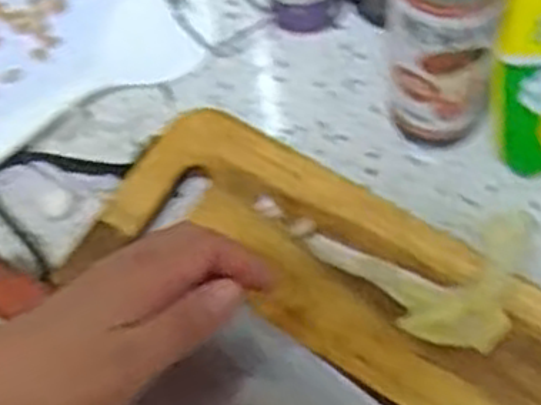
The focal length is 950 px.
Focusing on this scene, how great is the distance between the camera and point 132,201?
0.593 metres

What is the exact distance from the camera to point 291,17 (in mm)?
645

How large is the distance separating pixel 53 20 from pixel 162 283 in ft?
1.047

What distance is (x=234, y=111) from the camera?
0.638 metres

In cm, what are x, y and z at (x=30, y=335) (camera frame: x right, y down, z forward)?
(-9.5, 5.3, 40.0)

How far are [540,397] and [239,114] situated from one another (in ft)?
0.865

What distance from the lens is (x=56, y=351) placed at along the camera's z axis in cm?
39.2

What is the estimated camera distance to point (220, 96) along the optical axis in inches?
25.20

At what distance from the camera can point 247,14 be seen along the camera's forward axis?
65.0 centimetres

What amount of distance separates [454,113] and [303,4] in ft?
0.459

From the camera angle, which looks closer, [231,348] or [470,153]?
[231,348]

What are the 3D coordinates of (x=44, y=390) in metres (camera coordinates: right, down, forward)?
(-0.087, 0.073, 0.392)

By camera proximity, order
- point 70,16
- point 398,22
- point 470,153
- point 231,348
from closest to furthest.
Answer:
1. point 398,22
2. point 231,348
3. point 470,153
4. point 70,16

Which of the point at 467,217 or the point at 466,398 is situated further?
the point at 467,217

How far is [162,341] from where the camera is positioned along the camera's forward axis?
0.401m

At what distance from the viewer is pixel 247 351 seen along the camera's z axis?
1.787 ft

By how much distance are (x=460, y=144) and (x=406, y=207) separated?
5.8 centimetres

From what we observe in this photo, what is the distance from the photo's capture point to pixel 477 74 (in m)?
0.521

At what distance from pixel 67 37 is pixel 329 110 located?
188 mm

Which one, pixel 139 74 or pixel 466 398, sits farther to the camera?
pixel 139 74

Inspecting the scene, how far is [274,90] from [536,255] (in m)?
0.204

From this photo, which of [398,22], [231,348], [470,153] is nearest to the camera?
[398,22]

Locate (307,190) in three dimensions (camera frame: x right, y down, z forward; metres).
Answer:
(0.023, -0.008, 0.594)
